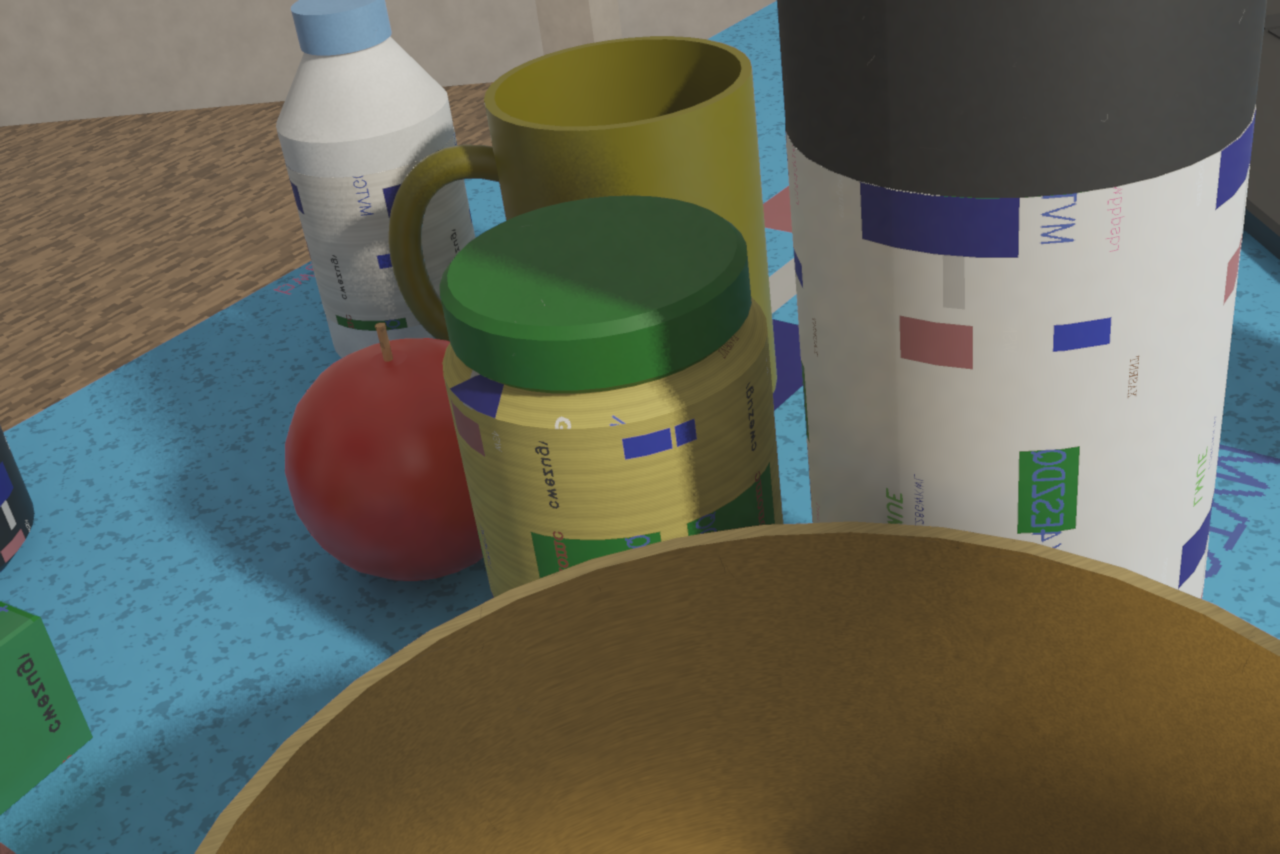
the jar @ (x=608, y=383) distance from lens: 27.9 cm
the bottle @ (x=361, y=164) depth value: 46.8 cm
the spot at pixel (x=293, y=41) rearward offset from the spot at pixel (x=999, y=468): 264.4 cm
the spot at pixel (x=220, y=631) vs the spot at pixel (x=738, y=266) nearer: the spot at pixel (x=738, y=266)
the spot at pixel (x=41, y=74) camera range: 296.4 cm
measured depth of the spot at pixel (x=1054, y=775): 25.1 cm
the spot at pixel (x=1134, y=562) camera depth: 25.2 cm
